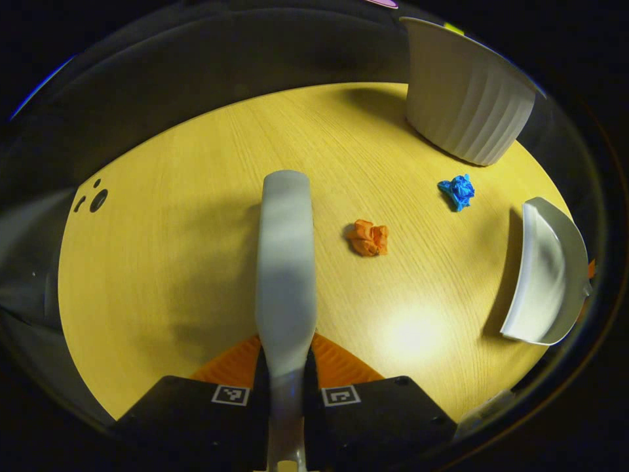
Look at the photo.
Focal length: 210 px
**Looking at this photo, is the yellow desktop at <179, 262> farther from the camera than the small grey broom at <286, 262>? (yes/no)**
Yes.

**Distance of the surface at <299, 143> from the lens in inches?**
I'd estimate 9.7 inches.

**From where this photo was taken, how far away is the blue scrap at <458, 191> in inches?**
About 7.6 inches.

